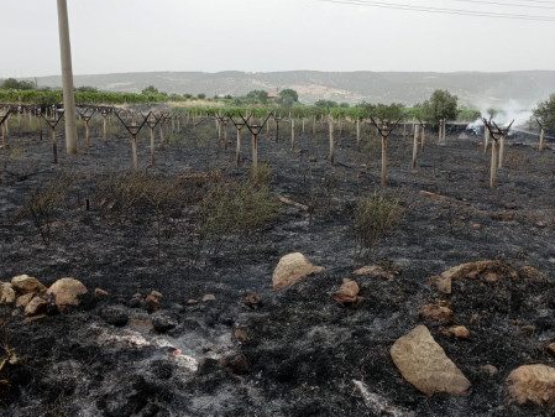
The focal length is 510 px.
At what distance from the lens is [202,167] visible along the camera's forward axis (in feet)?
56.4

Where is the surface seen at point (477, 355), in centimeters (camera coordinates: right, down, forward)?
(193, 142, 486)

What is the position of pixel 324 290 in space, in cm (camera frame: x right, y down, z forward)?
(58, 101, 630)

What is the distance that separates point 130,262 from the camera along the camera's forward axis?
25.3 ft

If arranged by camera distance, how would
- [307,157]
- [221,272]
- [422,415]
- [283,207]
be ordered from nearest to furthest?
1. [422,415]
2. [221,272]
3. [283,207]
4. [307,157]

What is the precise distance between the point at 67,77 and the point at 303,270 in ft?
48.0

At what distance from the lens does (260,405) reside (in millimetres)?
4364

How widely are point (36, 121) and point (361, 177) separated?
1107 inches

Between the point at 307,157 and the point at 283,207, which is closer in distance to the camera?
the point at 283,207

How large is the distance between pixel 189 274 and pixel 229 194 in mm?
4490

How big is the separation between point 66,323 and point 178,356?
4.37 ft

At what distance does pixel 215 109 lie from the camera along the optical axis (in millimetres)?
54697

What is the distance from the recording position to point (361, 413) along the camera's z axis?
4.23 metres

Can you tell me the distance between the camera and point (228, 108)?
198ft

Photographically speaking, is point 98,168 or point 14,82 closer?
point 98,168

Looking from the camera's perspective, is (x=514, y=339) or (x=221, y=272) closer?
(x=514, y=339)

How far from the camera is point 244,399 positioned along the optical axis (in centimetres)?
445

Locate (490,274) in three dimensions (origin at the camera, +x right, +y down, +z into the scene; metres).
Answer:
(2.57, 0.79, 6.10)

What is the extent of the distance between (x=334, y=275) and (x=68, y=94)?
49.7 feet

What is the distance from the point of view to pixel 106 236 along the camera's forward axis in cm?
897

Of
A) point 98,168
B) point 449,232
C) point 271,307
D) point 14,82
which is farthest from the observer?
point 14,82

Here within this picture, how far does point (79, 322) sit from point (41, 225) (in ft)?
14.7

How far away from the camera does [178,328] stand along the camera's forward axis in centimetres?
574
